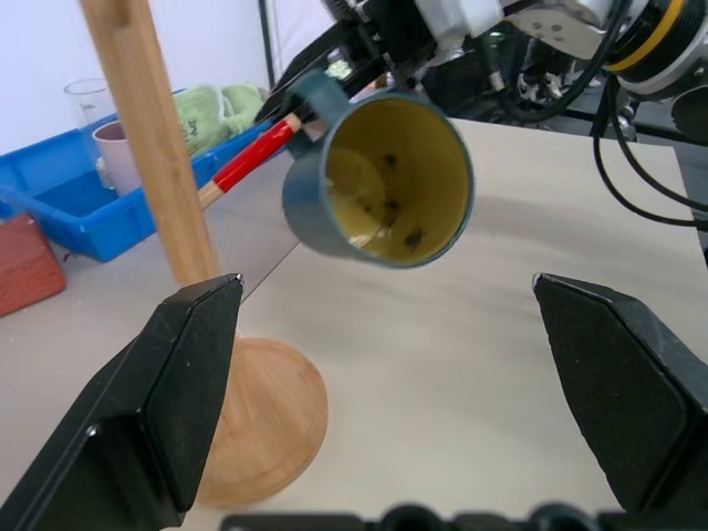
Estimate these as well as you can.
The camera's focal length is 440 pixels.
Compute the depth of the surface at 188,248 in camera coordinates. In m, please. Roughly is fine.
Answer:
Somewhere near 0.21 m.
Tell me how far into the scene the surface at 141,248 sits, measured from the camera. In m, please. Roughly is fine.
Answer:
0.50 m.
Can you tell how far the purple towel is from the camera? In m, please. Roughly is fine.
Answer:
I can't find the purple towel in this picture.
